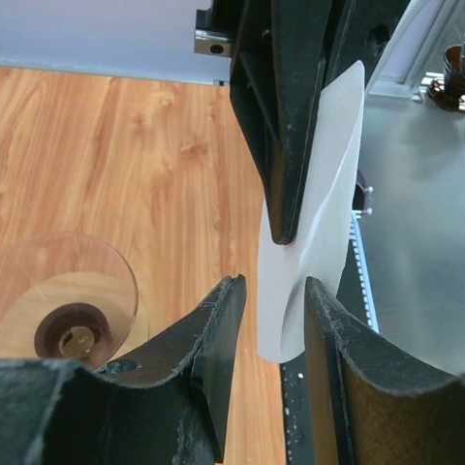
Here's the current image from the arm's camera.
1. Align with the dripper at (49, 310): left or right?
Left, I think.
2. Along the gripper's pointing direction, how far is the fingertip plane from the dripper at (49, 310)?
Around 9 centimeters to go.
